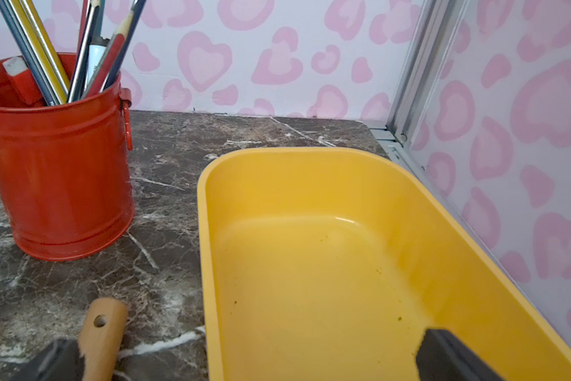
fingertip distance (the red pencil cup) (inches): 6.9
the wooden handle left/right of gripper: left
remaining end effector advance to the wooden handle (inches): 2.7
